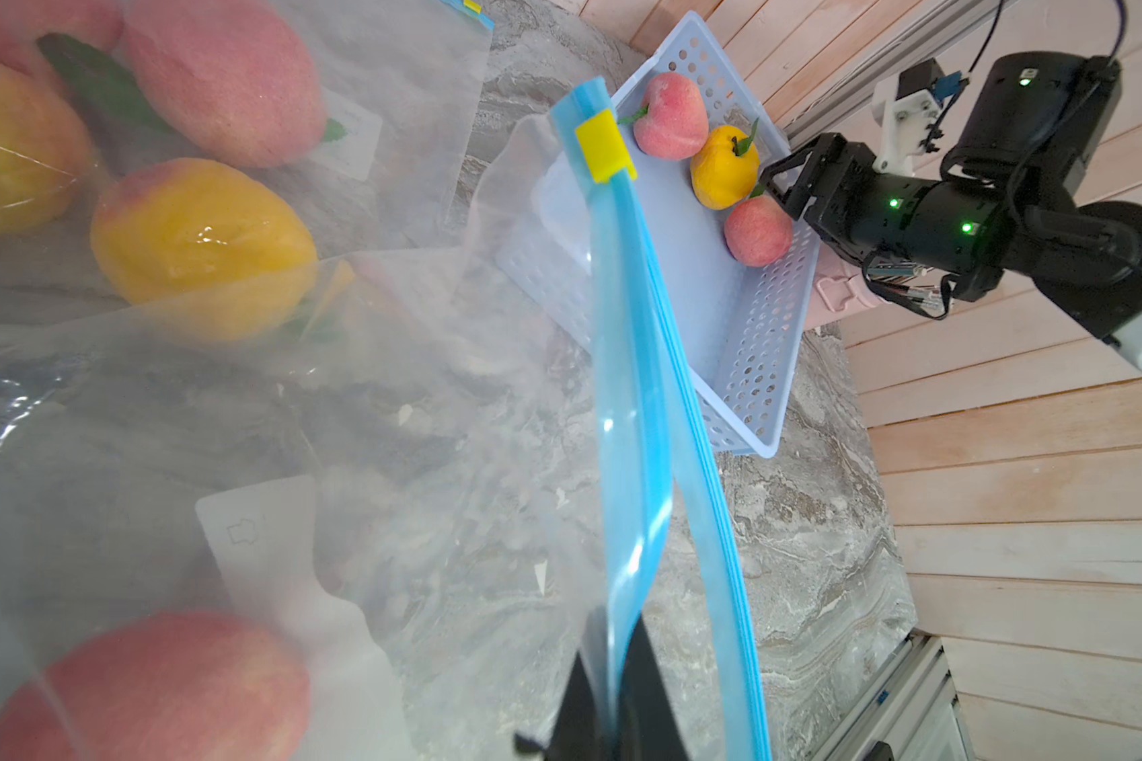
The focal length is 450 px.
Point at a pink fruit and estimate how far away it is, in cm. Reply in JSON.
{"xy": [224, 67], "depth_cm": 20.1}
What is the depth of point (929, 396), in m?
0.592
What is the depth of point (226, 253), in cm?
17.7
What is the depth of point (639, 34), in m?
0.494
